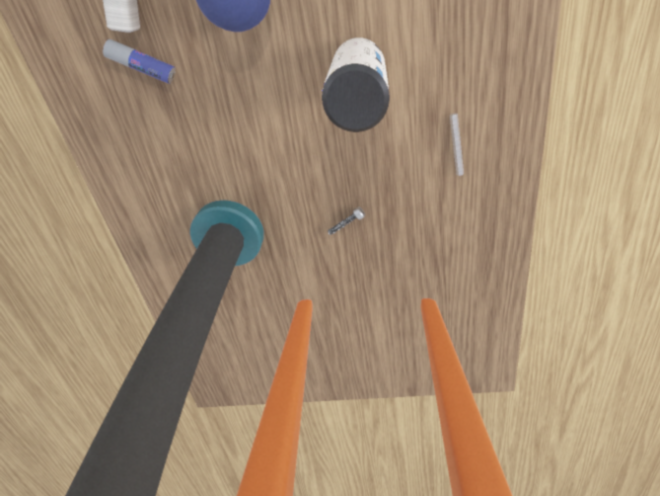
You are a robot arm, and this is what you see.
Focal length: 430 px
1. Question for the scene: gripper goes 4 inches ahead in its facing direction — is the can still beyond it?
yep
2. Would the gripper still be short of the charger after advancing 19 inches in the direction it points?
nope
3. What's the depth of the bolt in this frame in inches? No need to be exact.
21
4. How far does the TCP still need to travel forward to reach the level of the driver bit in inches? No need to be exact.
14
